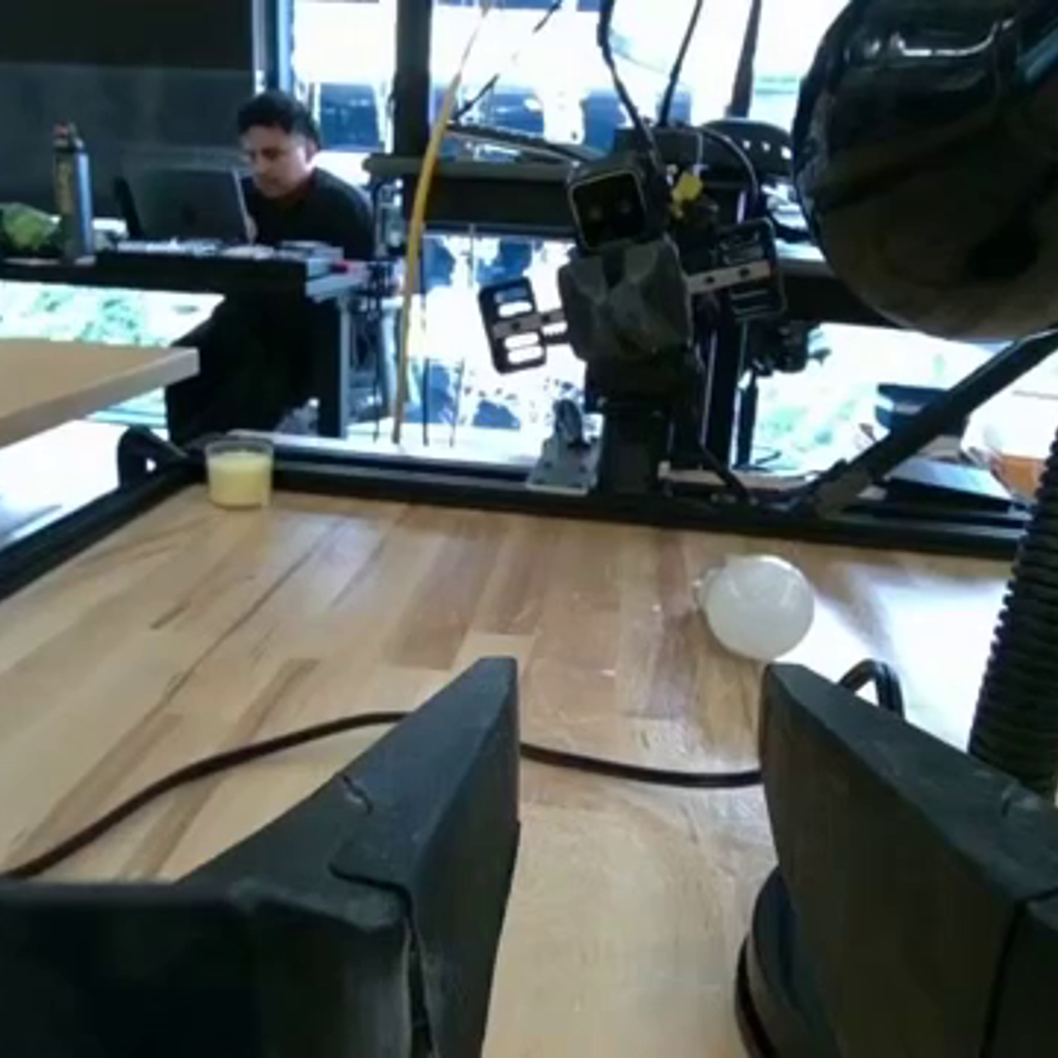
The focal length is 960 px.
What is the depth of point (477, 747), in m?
0.080
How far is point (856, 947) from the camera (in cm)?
7.9
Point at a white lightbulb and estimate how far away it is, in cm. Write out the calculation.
Location: (750, 592)
Edges: (700, 608), (812, 608)
Apparent span = 812 - 700 = 112 px
Real span ≈ 6.3 cm
Distance = focal length · real span / apparent span = 960 · 6.3 / 112 = 54.0 cm
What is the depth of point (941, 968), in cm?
6.5
